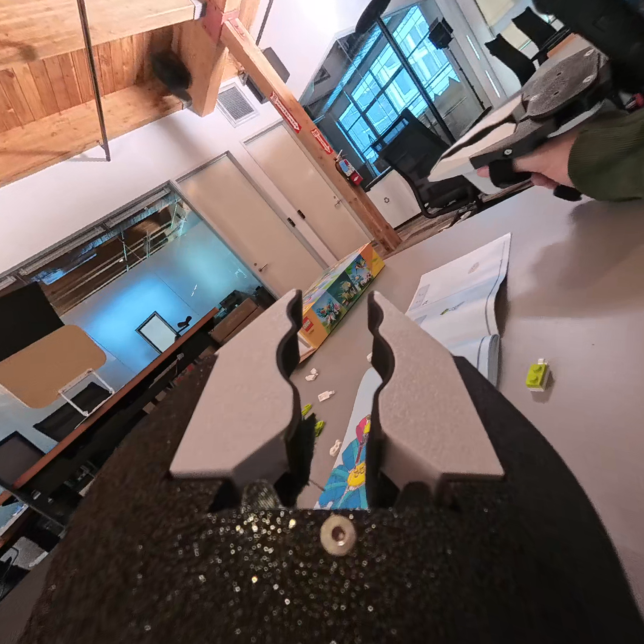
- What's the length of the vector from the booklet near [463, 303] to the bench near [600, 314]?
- 0.12 metres
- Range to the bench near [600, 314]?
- 0.19 metres
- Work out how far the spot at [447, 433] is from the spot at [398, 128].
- 2.12 metres
